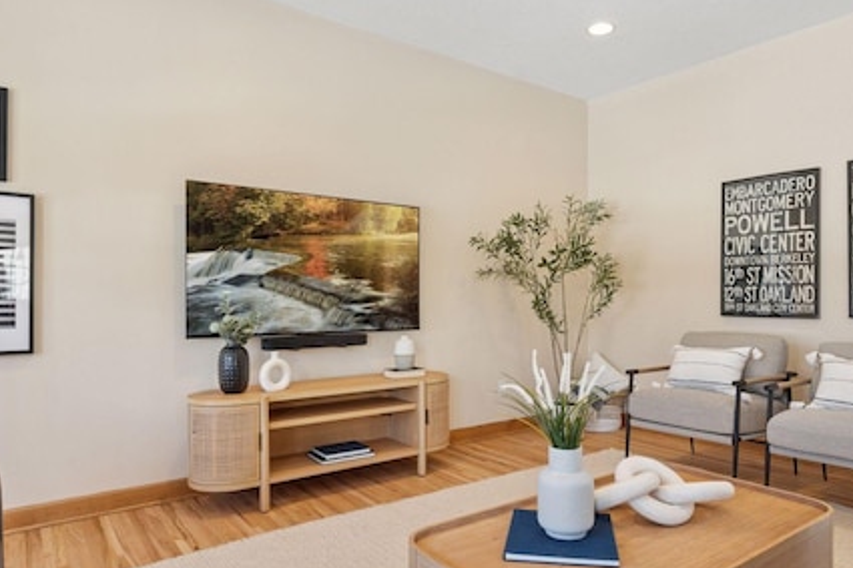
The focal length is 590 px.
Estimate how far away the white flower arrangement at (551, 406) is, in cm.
169.1
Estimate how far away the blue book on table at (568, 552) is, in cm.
161.3
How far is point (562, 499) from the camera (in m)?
1.659
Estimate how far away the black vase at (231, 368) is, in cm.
311.9
